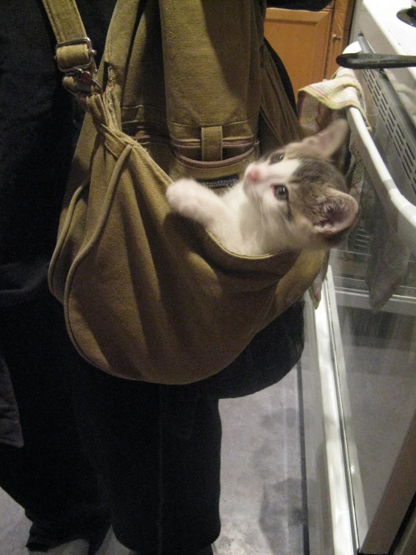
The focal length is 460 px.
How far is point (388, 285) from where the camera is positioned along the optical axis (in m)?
0.65

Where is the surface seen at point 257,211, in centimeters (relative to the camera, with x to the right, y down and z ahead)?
(7, -9, 65)

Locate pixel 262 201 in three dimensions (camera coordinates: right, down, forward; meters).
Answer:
(0.08, -0.11, 0.64)

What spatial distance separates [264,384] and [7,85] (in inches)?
20.0

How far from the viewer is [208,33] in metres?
0.46

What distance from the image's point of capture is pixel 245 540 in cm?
112

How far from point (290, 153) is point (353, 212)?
13cm

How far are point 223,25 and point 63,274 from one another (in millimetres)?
321

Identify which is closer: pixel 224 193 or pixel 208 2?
pixel 208 2

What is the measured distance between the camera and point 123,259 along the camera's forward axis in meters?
0.51

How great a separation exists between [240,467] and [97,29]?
113 cm

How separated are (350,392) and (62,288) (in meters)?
0.61

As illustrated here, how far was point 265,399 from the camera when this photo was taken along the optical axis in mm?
1449

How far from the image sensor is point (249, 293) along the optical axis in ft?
1.75

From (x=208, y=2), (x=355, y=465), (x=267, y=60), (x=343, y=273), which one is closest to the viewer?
(x=208, y=2)

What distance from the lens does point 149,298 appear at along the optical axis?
532 millimetres

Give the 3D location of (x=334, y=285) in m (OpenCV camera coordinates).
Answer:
(0.31, 0.02, 1.14)

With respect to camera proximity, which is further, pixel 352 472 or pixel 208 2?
pixel 352 472

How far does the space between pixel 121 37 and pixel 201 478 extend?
0.71m

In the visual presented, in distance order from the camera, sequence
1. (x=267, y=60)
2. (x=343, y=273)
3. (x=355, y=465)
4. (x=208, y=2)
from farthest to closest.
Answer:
(x=343, y=273) → (x=355, y=465) → (x=267, y=60) → (x=208, y=2)

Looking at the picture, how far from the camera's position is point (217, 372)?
1.93ft

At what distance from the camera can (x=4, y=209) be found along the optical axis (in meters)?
0.52
